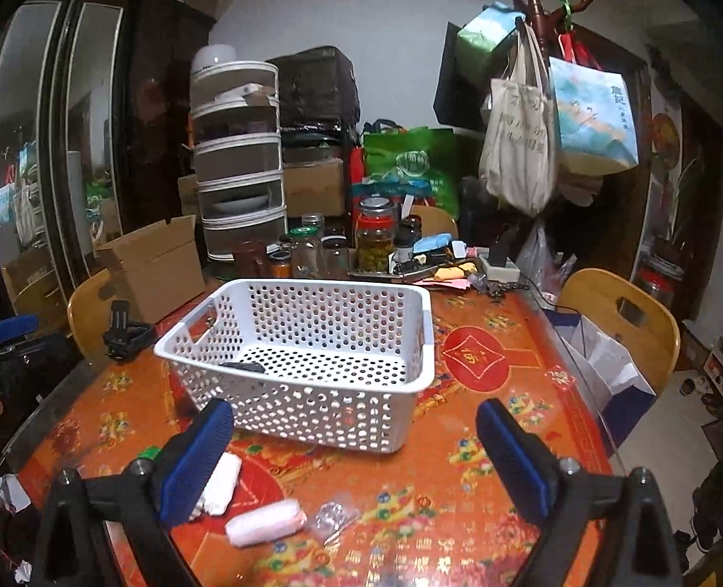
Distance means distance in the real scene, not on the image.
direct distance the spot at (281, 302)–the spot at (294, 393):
22.3 cm.
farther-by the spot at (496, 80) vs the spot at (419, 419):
31.4 cm.
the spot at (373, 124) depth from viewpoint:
129.1 cm.
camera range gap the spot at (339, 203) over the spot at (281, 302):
66.4 cm.
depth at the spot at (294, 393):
25.9 cm.
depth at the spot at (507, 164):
76.0 cm.
